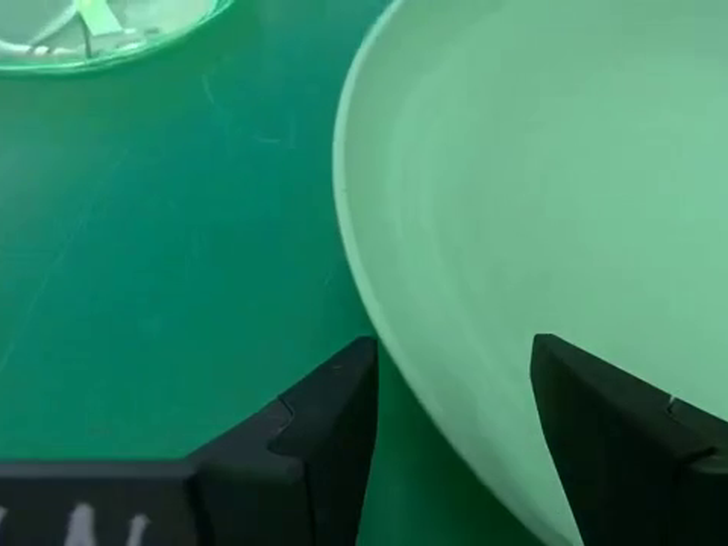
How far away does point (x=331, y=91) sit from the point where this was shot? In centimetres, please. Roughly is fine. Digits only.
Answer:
20
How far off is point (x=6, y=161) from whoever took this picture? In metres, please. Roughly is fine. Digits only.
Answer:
0.18
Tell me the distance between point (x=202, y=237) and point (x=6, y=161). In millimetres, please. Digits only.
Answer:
77
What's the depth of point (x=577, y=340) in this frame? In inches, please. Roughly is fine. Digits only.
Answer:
5
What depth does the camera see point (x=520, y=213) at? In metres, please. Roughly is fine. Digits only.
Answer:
0.15
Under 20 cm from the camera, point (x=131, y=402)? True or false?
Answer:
True
